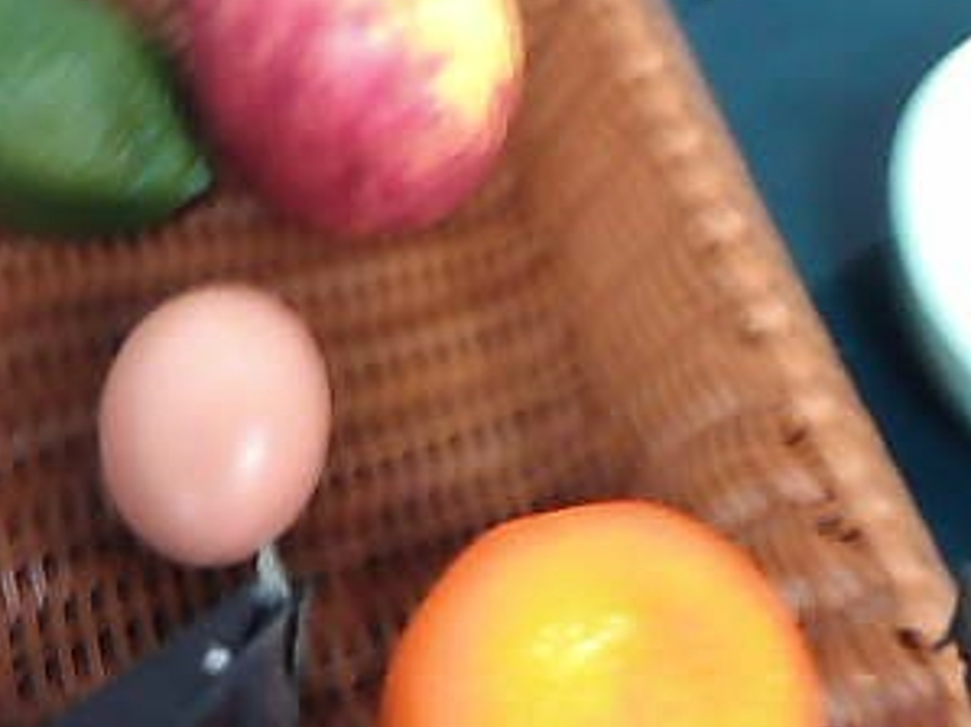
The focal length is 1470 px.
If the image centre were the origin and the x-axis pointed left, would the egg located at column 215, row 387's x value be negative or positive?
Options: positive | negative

positive

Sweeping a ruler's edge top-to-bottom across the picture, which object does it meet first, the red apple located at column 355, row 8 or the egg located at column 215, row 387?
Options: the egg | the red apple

the red apple

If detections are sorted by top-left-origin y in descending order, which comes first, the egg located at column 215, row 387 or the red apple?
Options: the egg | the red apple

the egg

